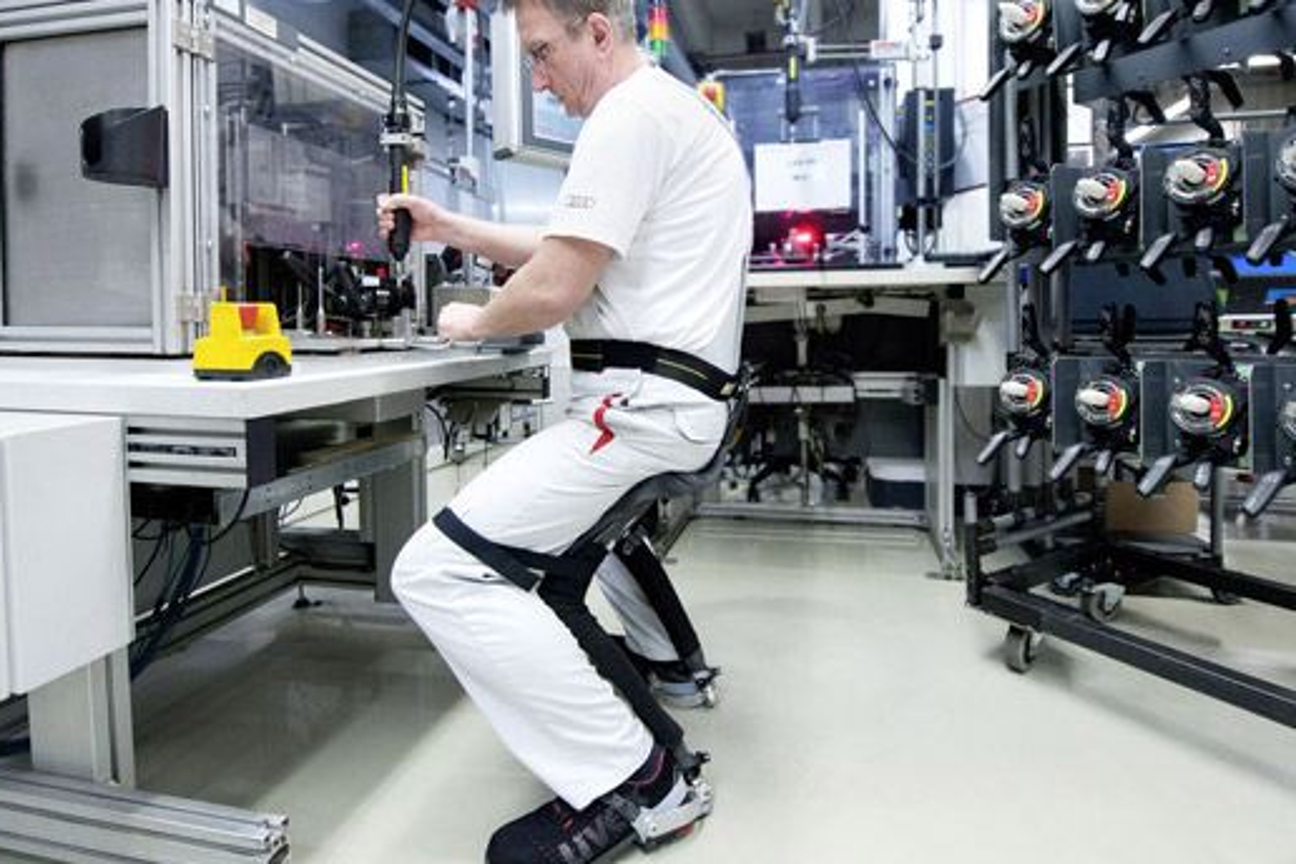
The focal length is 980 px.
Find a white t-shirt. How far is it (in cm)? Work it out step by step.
Position in the image: (661, 219)
Edge pixels: (639, 71), (679, 350)
Apparent span = √((679 - 639)² + (350 - 71)²) = 282 px
Physical span ≈ 42.5 cm
Depth = focal length × physical span / apparent span = 980 × 42.5 / 282 = 147.7 cm
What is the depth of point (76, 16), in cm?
158.5
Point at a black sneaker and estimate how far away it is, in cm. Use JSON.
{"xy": [591, 832], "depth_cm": 138.9}
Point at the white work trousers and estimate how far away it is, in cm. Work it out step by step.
Position in the image: (548, 521)
Edge pixels: (513, 752), (614, 370)
Apparent span = √((614 - 513)² + (752 - 370)²) = 395 px
Physical span ≈ 55.5 cm
Depth = focal length × physical span / apparent span = 980 × 55.5 / 395 = 137.7 cm
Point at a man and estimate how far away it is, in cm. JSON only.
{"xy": [621, 418], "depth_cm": 142.3}
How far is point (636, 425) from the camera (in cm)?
142.8
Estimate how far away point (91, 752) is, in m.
1.310
